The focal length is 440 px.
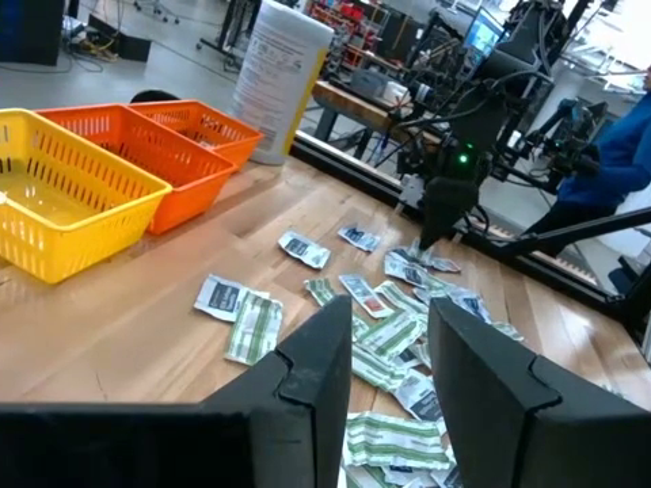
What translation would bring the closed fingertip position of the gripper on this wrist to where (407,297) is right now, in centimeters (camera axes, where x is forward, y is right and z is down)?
(37.4, 7.5, 3.9)

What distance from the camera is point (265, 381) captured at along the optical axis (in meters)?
0.07

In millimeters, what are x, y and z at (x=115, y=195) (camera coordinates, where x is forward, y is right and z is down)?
(382, -177, -41)

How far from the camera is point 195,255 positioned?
406mm

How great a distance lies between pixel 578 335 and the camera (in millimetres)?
589

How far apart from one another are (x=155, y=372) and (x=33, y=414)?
26.7 cm

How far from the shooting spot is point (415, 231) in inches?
27.34

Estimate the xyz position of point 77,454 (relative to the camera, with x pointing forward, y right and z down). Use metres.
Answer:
(0.036, -0.020, 0.017)

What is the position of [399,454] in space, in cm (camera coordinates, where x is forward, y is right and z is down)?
(28.6, 4.9, 14.0)

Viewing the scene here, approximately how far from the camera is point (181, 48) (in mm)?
5414

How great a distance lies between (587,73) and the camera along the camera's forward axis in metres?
3.48

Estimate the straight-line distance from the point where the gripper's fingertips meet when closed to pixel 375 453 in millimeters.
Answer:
208

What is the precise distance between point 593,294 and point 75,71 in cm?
397.6

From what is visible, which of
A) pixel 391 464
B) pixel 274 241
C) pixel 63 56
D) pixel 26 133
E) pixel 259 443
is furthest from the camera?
pixel 63 56

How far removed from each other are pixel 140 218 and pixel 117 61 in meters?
4.50

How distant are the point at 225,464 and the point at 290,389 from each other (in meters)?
0.03

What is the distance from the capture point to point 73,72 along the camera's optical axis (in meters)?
3.50

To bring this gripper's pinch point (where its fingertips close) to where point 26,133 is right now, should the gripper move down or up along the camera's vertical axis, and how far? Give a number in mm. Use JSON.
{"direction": "up", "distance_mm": 115}

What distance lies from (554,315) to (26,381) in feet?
2.03

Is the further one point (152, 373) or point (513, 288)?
point (513, 288)

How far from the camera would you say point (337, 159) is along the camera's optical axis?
0.81 metres

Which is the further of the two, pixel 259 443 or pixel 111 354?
pixel 111 354

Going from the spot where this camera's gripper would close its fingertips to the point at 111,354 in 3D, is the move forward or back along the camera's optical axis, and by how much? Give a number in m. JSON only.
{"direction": "forward", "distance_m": 0.171}

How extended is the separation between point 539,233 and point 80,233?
2.169ft

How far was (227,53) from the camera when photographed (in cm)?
511.4

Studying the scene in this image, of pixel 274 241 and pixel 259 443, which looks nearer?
pixel 259 443

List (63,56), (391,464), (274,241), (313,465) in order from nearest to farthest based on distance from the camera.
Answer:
1. (313,465)
2. (391,464)
3. (274,241)
4. (63,56)
